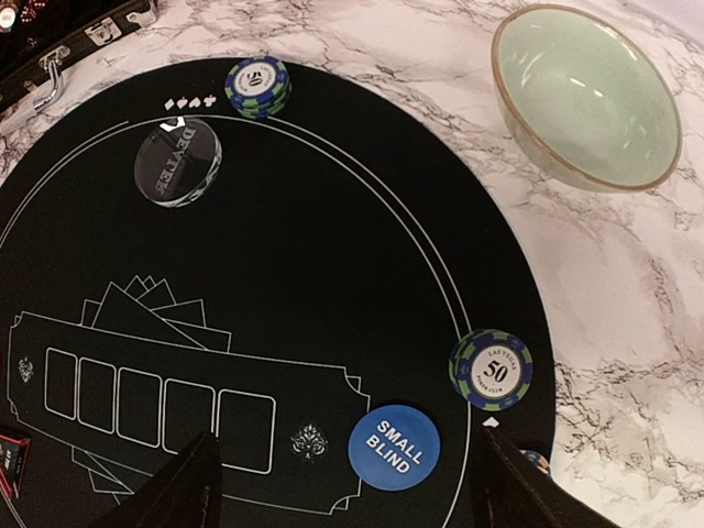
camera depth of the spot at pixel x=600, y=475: 17.2cm
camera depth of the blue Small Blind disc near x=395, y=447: 18.1cm
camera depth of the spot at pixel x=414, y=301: 19.8cm
